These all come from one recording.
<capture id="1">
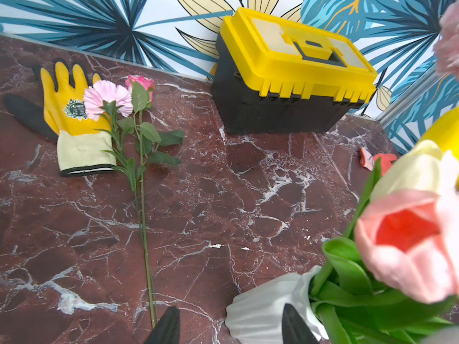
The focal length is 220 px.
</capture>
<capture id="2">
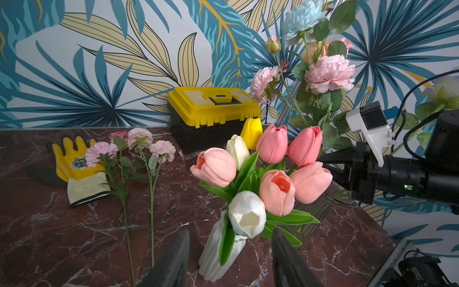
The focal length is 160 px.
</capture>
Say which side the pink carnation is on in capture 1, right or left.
left

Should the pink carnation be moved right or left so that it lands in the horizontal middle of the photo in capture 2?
left

